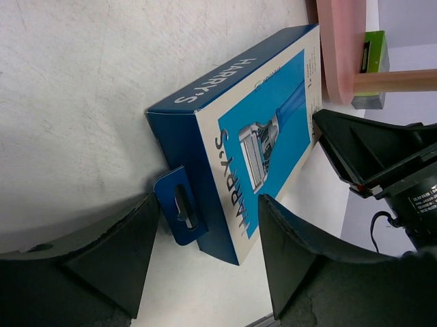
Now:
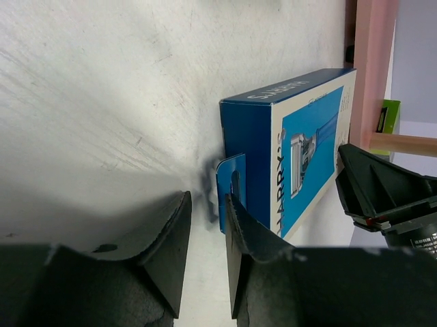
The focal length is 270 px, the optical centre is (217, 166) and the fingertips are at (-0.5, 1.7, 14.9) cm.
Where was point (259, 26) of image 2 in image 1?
out of view
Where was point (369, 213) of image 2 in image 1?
[356, 181]
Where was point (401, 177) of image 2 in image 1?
[387, 133]
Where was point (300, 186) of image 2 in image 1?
[265, 175]
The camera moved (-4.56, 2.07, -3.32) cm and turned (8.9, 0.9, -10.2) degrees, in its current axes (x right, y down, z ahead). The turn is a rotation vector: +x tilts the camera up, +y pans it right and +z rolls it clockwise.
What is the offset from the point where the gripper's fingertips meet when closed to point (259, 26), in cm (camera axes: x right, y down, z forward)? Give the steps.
Match in image 1: out of view, so can't triangulate
Depth by eye ≈ 17.6 cm
Right of the camera ≈ 2.8 cm
Down from the camera ≈ -9.3 cm
Offset = (right, down, depth) − fingertips = (2.8, -9.3, 17.6) − (-0.5, 1.7, 14.9) = (3.3, -11.0, 2.7) cm
Between the fingers? no
